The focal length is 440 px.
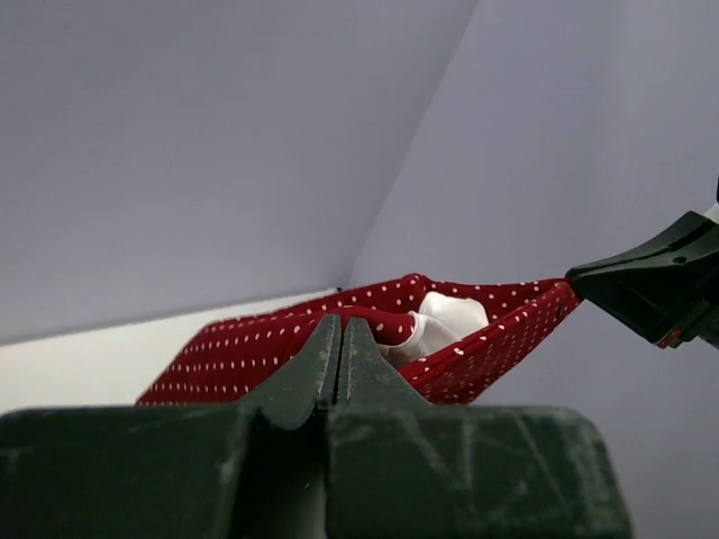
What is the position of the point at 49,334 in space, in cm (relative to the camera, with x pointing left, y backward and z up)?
(52.3, -72.7, -9.7)

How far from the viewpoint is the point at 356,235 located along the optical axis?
1.108m

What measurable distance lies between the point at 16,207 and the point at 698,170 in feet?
3.204

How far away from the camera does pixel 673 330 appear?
334 millimetres

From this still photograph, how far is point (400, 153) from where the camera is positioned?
3.294 feet

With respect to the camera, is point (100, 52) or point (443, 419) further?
point (100, 52)

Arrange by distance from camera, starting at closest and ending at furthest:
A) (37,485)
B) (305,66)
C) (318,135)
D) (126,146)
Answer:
(37,485) → (126,146) → (305,66) → (318,135)

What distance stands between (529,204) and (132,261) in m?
0.732

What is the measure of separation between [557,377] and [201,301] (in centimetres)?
73.1

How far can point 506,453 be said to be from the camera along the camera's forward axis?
0.104 ft

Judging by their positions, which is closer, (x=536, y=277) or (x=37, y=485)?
(x=37, y=485)

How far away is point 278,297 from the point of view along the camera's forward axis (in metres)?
1.054

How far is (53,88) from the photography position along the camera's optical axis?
532mm

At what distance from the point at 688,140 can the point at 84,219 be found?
917 millimetres

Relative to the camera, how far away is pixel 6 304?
2.207ft

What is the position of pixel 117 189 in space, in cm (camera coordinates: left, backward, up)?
(37.2, -66.2, 13.2)

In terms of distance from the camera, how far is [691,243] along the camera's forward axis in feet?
1.100
